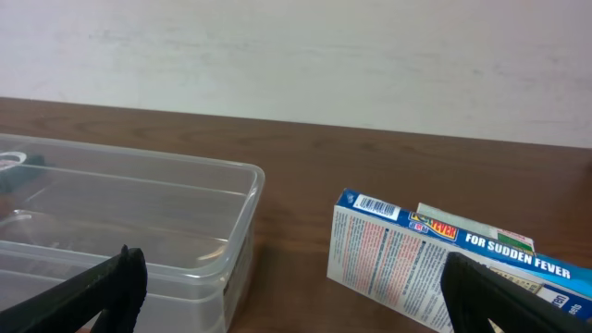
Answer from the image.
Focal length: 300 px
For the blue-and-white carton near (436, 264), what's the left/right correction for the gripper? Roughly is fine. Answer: right: 0.10 metres
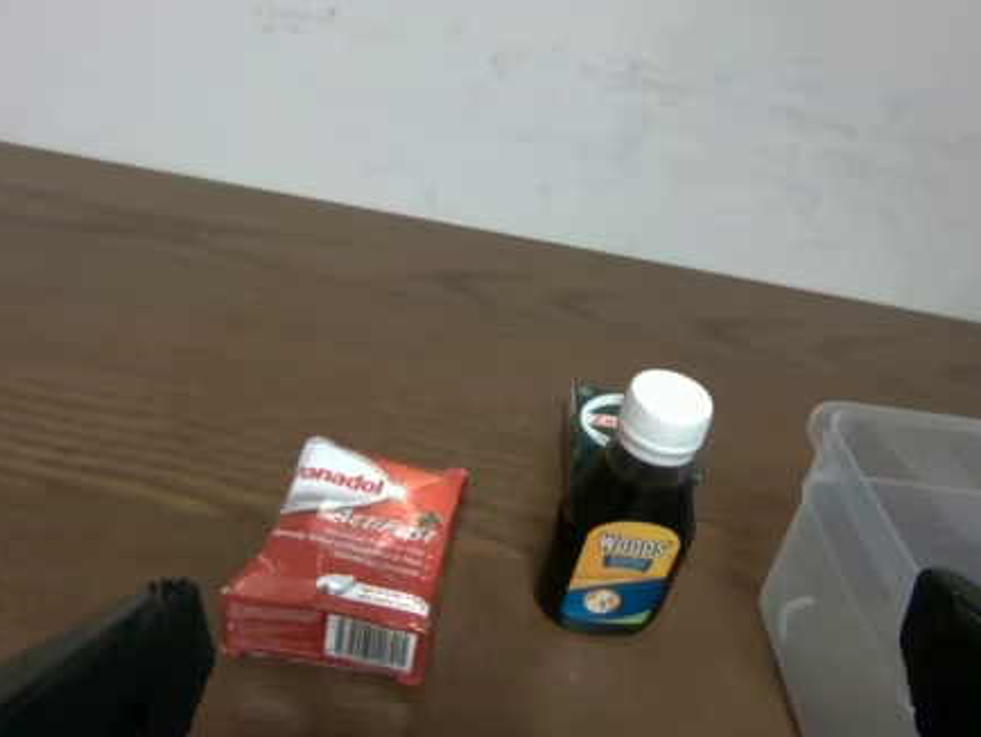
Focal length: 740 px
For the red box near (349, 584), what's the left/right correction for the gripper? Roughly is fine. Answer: left: 0.06 metres
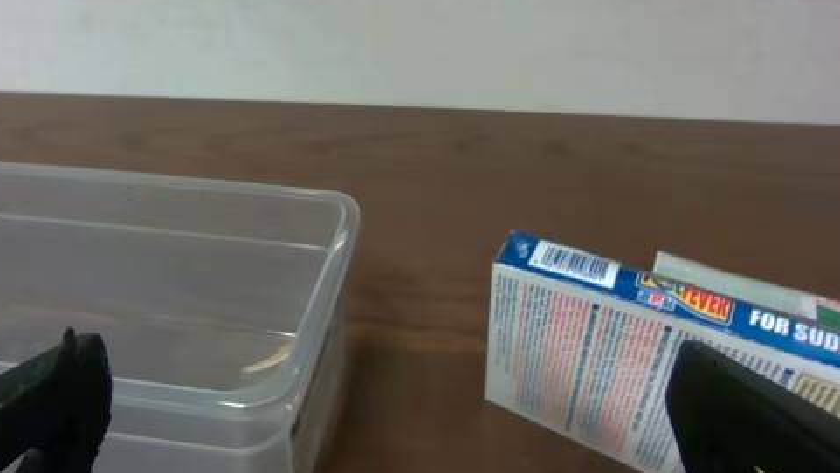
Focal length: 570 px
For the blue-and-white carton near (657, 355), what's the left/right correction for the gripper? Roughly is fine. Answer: right: 0.10 metres
